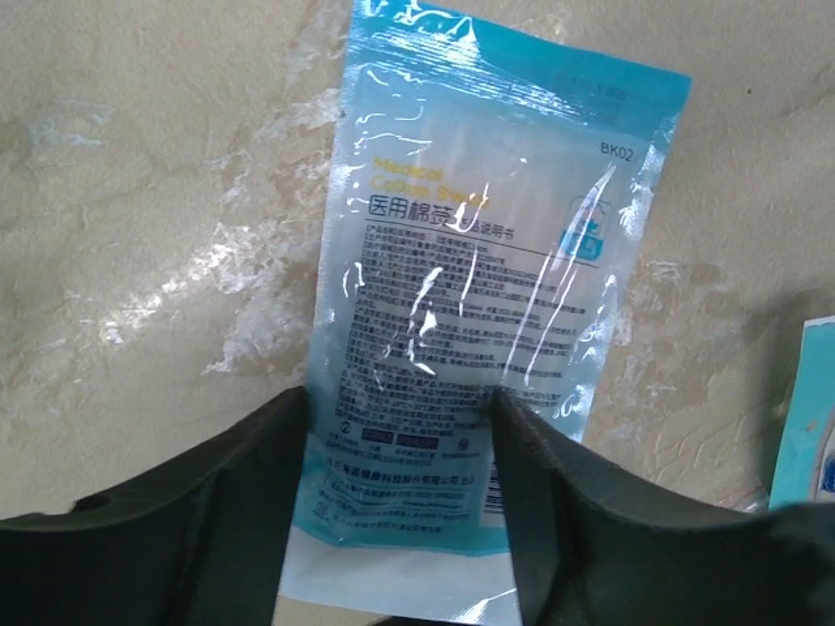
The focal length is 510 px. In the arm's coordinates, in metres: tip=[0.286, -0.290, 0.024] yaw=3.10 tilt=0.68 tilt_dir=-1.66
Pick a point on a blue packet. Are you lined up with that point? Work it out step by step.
Blue packet: at (484, 261)
Going straight down, the gripper lands at: (397, 401)
Error right in the picture ~ 0.023 m
Error up in the picture ~ 0.041 m
Picture right, in the arm's axes = (cos(yaw), sin(yaw)) = (cos(3.10), sin(3.10)) = (-0.999, 0.042)
Picture up, in the arm's axes = (-sin(yaw), cos(yaw)) = (-0.042, -0.999)
Move = error right * picture right + error up * picture up = 0.023 * (-0.999, 0.042) + 0.041 * (-0.042, -0.999) = (-0.025, -0.040) m
Goal = tip + move = (0.286, -0.290) + (-0.025, -0.040) = (0.261, -0.330) m
Length of the move = sqrt((-0.025)**2 + (-0.040)**2) = 0.047 m
Lined up (within 0.02 m)? 0.047 >= 0.02, so no
